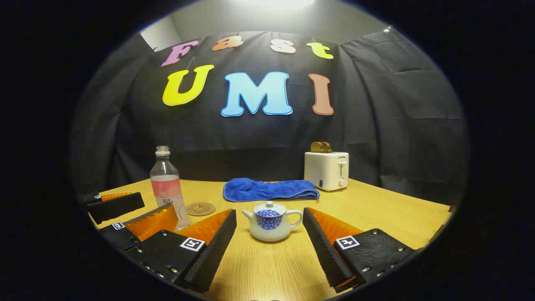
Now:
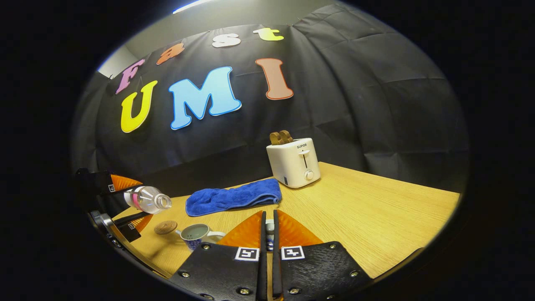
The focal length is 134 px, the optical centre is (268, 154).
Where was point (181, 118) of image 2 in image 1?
[233, 108]
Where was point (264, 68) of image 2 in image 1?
[315, 83]
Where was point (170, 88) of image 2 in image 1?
[227, 77]
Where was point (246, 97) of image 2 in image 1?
[296, 105]
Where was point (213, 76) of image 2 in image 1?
[271, 78]
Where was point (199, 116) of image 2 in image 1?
[253, 110]
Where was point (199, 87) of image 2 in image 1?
[256, 84]
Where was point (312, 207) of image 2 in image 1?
[345, 204]
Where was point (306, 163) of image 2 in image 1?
[341, 172]
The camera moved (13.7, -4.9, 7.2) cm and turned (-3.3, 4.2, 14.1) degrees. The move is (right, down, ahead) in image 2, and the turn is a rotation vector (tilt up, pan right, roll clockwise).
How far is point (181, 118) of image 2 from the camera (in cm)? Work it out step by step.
Same point in image 1: (233, 108)
Lens distortion: too large to triangulate
Depth by eye ~ 54.4 cm
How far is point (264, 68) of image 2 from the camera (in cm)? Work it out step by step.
Same point in image 1: (315, 83)
Lens distortion: too large to triangulate
Depth by eye ~ 63.7 cm
